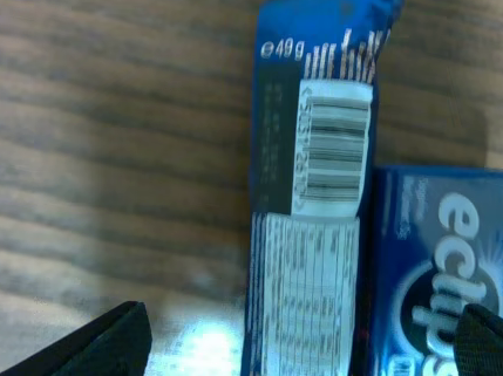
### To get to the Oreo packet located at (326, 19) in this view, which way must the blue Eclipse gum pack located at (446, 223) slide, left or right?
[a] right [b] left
b

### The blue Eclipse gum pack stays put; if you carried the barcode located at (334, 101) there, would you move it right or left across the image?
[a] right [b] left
a

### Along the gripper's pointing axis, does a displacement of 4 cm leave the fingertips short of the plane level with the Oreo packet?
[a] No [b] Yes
a

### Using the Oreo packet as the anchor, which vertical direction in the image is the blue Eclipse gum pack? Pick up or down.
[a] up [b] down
b

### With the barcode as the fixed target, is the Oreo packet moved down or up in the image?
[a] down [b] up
a

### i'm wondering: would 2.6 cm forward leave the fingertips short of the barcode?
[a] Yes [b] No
b

